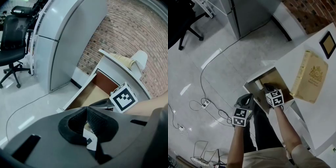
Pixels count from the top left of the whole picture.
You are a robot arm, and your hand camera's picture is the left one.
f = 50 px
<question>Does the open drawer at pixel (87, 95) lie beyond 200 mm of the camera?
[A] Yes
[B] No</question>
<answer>A</answer>
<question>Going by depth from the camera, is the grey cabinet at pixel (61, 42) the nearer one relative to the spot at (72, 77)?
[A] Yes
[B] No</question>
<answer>A</answer>
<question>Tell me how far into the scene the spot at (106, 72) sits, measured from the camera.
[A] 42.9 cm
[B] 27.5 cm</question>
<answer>B</answer>
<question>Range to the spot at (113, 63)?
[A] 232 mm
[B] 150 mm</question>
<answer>A</answer>
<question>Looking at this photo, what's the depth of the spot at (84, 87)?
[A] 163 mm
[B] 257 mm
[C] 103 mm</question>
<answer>B</answer>
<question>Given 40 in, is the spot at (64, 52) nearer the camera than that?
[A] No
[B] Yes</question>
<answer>B</answer>
